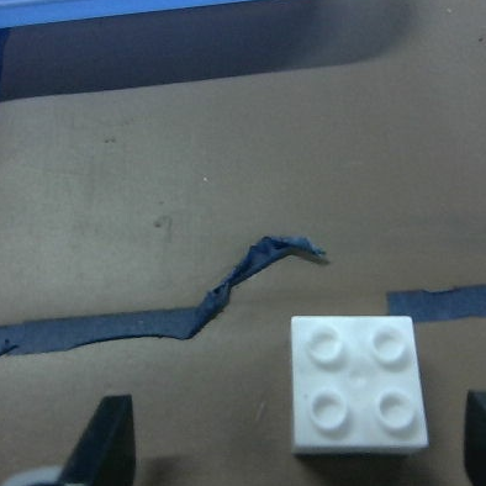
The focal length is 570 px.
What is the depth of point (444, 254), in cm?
18.1
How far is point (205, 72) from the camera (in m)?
0.220
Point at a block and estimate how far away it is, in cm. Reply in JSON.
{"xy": [357, 385], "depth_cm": 14.1}
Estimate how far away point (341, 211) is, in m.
0.189
